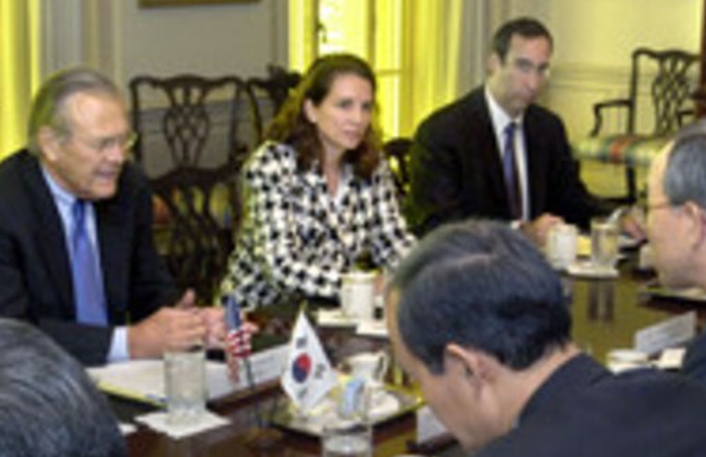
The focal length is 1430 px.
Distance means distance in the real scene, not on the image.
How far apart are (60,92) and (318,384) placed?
1001mm

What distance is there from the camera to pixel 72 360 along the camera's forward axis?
1.35 m

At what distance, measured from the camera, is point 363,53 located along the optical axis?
843 centimetres

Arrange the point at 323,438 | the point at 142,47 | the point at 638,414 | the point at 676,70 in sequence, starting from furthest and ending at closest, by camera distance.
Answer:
the point at 676,70, the point at 142,47, the point at 323,438, the point at 638,414

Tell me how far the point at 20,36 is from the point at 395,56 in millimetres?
2804

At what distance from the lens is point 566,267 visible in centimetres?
385

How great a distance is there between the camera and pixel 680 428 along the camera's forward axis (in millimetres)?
1556

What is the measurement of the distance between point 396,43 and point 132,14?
236 cm

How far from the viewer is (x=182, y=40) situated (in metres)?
6.92

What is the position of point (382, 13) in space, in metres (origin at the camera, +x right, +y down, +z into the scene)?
(0.17, -1.27, 8.53)

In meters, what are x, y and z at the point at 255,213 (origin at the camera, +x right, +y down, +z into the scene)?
(-0.26, -0.04, 3.75)

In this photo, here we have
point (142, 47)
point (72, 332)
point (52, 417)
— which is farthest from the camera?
point (142, 47)

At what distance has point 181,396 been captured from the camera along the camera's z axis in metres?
2.51

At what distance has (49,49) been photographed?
6.40 m

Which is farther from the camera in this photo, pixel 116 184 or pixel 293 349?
pixel 116 184

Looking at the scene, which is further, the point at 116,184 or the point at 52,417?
the point at 116,184

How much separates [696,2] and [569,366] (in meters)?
6.87

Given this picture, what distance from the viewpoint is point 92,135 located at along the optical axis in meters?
3.08

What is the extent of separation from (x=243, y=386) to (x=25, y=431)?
1495mm

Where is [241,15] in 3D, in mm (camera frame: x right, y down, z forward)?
(-561, -1062, 7211)

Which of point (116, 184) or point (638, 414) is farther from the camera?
point (116, 184)

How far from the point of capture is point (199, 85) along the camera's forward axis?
685 cm

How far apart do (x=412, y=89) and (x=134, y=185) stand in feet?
17.7
